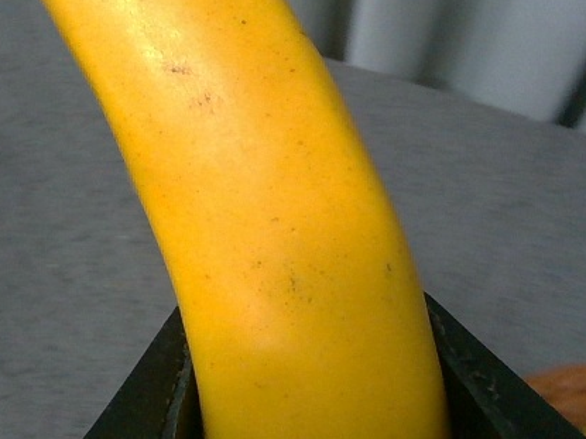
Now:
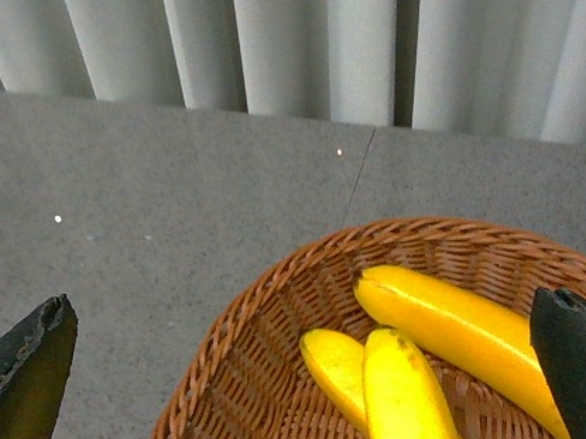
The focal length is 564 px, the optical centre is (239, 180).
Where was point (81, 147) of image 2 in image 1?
hidden
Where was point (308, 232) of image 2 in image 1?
[445, 289]
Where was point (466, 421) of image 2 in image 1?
out of view
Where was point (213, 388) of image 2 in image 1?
out of view
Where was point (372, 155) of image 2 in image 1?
[533, 167]
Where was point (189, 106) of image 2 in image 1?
hidden
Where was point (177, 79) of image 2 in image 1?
out of view
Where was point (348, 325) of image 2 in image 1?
out of view
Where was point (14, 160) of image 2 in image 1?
[23, 83]
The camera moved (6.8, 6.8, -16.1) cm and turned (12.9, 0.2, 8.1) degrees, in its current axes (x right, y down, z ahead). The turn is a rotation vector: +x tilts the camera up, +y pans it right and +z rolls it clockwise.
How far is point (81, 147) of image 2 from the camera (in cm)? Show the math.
Match in image 1: hidden, so can't triangulate
Depth ≈ 59.2 cm
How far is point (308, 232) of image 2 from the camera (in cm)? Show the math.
Match in image 1: (445, 289)
Lens distortion: small
Without the rotation = (445, 289) rotated by (-12.9, -0.2, -8.1) degrees = (480, 395)
Disparity in x = 480 - 308 = 172 px
Pixels from centre = 480 - 239 = 241 px
Depth = (focal length · move right - pixels from centre · move ahead) / disparity = (564 · 6.8 - 241 · (-16.1)) / 172 = (3835.2 - (-3880.1)) / 172 = 7715.3 / 172 = 44.9 cm
